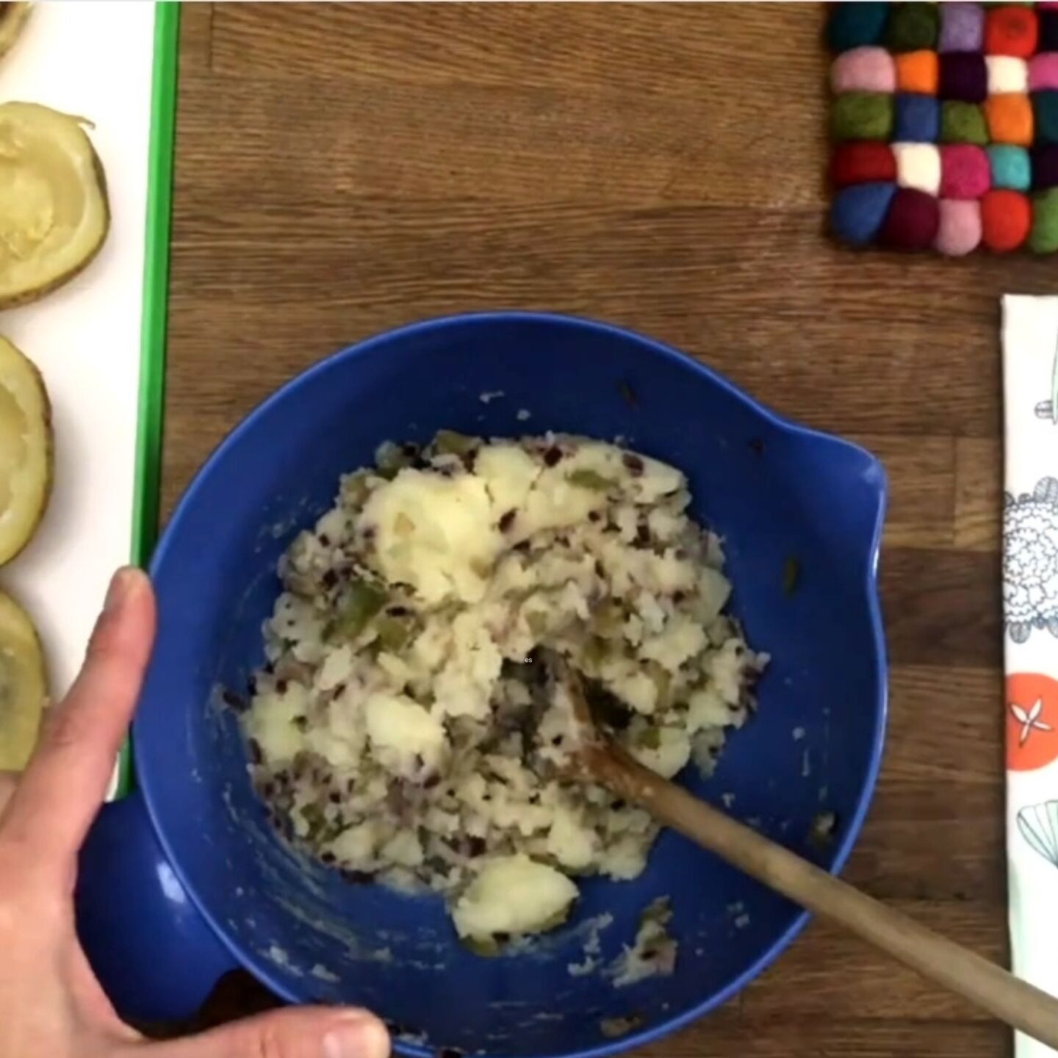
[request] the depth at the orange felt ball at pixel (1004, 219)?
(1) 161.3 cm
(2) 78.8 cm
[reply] (2)
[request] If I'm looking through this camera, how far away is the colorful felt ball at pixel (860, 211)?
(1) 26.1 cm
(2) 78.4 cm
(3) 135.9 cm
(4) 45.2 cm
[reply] (2)
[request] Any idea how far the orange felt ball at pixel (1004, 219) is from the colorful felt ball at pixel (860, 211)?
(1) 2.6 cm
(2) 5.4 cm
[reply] (2)
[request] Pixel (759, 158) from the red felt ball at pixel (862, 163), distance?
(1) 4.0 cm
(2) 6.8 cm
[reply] (1)
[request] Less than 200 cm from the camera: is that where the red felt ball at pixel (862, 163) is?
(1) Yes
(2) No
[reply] (1)
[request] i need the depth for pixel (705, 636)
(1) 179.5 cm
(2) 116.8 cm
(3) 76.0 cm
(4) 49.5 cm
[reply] (3)
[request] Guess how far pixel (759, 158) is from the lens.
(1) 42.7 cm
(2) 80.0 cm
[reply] (2)
